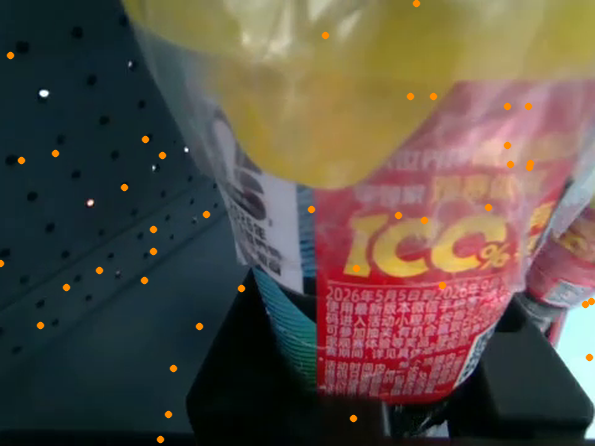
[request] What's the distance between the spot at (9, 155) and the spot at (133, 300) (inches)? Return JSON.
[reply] {"result_in": 5.4}
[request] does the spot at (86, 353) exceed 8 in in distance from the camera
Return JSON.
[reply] {"result": true}
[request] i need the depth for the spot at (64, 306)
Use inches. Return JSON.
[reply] {"result_in": 11.1}
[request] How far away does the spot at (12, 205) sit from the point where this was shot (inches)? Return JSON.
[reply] {"result_in": 8.7}
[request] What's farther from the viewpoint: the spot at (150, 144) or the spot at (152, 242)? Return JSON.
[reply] {"result": "spot at (152, 242)"}
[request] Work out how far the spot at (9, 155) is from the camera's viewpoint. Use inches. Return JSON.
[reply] {"result_in": 8.2}
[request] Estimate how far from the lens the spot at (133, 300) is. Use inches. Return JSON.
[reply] {"result_in": 12.2}
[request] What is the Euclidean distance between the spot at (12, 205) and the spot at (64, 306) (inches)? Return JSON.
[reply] {"result_in": 3.5}
